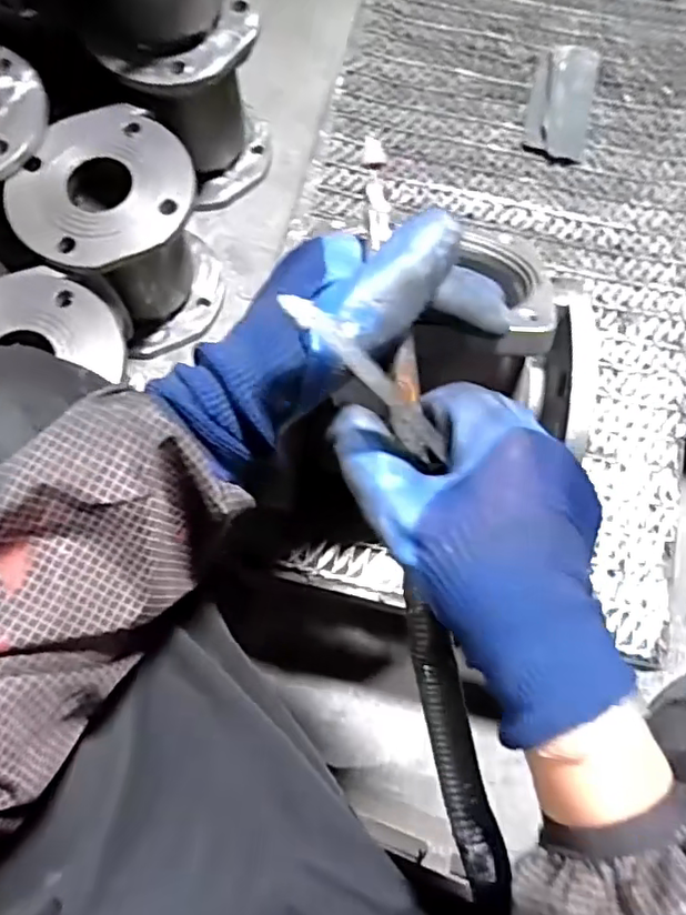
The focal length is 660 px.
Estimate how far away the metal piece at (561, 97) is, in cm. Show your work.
Edges: (574, 45), (551, 160)
Actual span: about 11.9 cm
Span in pixels = sqrt((574 - 551)^2 + (160 - 45)^2) = 117 px
Distance from the camera = focal length * actual span / span in pixels = 660 * 11.9 / 117 = 67.1 cm
